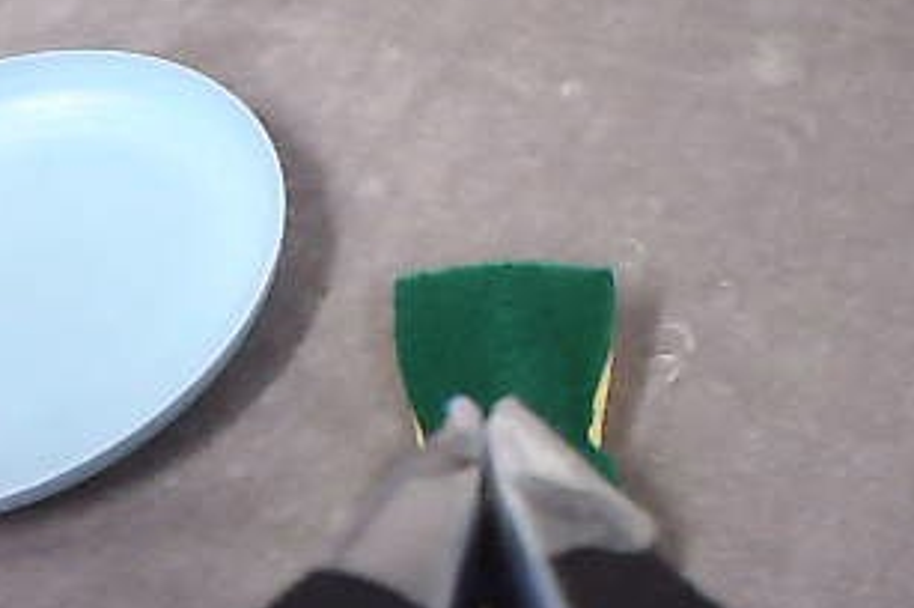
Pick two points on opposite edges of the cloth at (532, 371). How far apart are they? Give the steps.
Real size ~ 6.2 cm
Edge pixels: (400, 371), (611, 371)
Size in the image = 611 - 400 = 211 px
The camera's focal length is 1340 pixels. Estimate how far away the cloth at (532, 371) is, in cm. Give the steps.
Distance from the camera = focal length * real size / size in the image = 1340 * 6.2 / 211 = 39.4 cm
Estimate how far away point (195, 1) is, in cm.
56.9
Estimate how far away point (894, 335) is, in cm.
41.1
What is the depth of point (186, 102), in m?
0.495
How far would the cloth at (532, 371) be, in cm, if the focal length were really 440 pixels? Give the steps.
Distance from the camera = focal length * real size / size in the image = 440 * 6.2 / 211 = 12.9 cm
